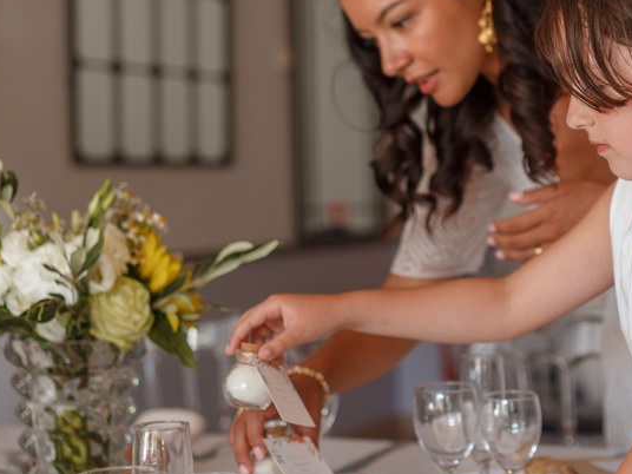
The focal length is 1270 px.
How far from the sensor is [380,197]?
20.4 feet

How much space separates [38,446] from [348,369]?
0.50 metres

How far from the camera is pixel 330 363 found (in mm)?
1885

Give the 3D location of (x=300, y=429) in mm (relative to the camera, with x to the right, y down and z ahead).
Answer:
(-19, 244, 1612)

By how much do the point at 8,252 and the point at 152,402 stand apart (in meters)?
2.87

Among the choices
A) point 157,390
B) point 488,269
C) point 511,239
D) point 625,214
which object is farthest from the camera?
point 157,390

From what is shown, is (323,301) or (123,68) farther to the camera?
(123,68)

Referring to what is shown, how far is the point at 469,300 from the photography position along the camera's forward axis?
1669mm

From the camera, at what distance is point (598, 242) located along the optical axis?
64.0 inches

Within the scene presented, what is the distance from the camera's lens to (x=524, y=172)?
2.32 m

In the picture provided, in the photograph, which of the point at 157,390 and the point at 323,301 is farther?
the point at 157,390

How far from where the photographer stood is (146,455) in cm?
115

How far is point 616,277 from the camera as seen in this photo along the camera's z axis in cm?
156

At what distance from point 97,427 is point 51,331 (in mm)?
140

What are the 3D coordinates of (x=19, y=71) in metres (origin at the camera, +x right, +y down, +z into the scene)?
(-0.98, -0.55, 4.31)

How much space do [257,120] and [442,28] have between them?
341 centimetres

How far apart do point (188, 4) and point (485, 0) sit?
10.2ft

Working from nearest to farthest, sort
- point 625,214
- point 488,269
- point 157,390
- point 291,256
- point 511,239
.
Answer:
point 625,214 → point 511,239 → point 488,269 → point 157,390 → point 291,256

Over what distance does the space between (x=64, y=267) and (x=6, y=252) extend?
79 millimetres

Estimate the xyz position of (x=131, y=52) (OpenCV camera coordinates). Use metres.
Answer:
(-0.69, -0.69, 4.81)

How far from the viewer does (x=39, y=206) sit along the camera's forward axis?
1685 millimetres

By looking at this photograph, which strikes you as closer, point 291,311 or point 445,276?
point 291,311

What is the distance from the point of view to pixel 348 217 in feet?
19.7
